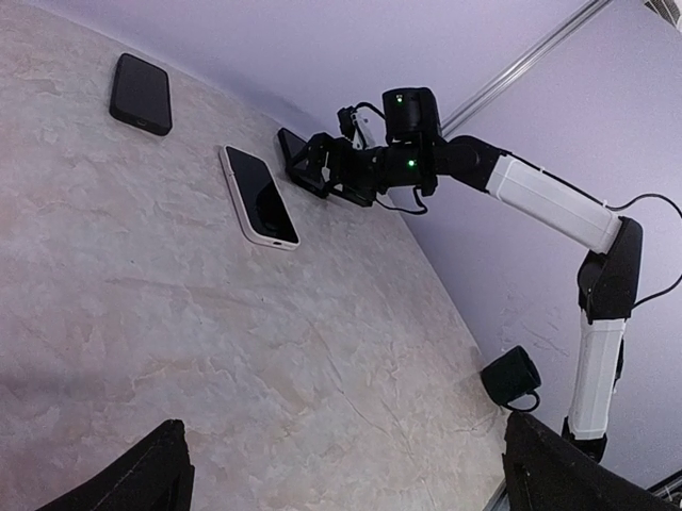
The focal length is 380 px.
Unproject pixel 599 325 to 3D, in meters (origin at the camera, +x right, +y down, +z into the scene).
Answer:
(0.327, 0.088, 0.397)

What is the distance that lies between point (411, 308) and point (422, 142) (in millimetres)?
266

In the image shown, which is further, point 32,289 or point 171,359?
point 171,359

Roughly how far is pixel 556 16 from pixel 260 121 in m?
0.805

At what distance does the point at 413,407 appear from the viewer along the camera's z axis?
41.0 cm

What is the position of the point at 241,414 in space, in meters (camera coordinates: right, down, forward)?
(-0.070, 0.111, 0.241)

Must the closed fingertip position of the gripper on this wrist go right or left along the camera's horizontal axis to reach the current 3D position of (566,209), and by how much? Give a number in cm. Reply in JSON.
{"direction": "right", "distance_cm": 26.6}

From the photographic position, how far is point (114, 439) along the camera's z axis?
0.533ft

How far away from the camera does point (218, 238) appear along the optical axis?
1.128ft

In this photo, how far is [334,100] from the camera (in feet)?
2.400

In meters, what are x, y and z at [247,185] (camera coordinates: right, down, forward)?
(-0.109, -0.081, 0.420)

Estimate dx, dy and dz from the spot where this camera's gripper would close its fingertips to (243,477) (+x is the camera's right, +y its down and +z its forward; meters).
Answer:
(-0.065, 0.091, 0.113)

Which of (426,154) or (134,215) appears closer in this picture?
(134,215)

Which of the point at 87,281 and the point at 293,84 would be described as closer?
the point at 87,281

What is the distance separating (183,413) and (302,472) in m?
0.098

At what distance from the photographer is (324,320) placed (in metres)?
0.390

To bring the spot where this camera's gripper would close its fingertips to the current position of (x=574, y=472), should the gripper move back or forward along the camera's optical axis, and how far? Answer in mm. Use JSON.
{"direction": "back", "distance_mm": 35}

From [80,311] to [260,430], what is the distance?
14.6 centimetres

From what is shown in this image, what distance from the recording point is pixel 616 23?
0.675 m

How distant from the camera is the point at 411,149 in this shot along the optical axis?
0.454 m

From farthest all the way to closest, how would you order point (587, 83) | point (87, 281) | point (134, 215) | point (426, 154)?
1. point (587, 83)
2. point (426, 154)
3. point (134, 215)
4. point (87, 281)

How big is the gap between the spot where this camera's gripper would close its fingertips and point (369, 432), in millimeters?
259

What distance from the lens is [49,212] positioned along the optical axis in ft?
0.685

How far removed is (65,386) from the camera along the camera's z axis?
0.158 metres

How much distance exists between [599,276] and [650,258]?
40.6 centimetres

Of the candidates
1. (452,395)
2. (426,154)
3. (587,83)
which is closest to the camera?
(426,154)

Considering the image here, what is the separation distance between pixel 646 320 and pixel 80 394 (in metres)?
0.884
